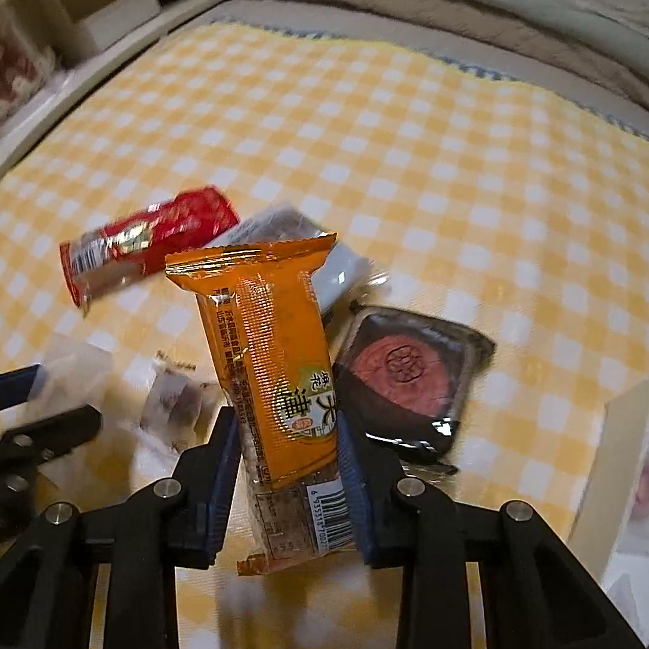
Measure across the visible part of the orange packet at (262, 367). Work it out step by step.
True size ≈ 7.5 cm
Opposite edges: (249, 244), (276, 489)
Apparent size = √((276 − 249)² + (489 − 244)²) = 246 px
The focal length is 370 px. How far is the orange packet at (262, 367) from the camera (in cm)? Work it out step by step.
Depth = focal length × true size / apparent size = 370 × 7.5 / 246 = 11.3 cm
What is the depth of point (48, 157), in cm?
30.3
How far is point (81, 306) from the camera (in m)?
0.229
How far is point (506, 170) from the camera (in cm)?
22.5
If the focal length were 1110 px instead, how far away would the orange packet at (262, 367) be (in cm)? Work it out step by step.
Depth = focal length × true size / apparent size = 1110 × 7.5 / 246 = 33.8 cm
